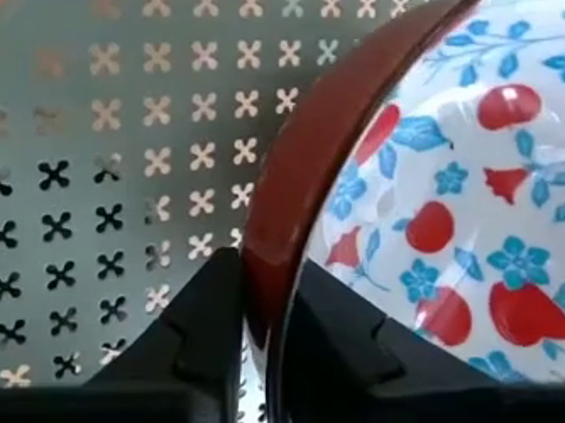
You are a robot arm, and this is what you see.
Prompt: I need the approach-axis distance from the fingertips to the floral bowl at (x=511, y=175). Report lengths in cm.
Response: roughly 3.4 cm

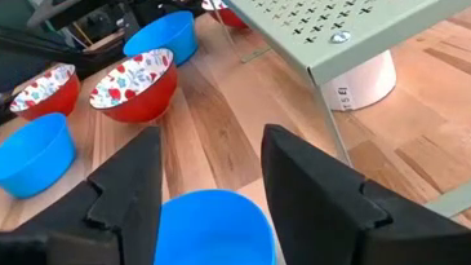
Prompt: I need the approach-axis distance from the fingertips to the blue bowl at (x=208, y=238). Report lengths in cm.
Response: roughly 14.2 cm

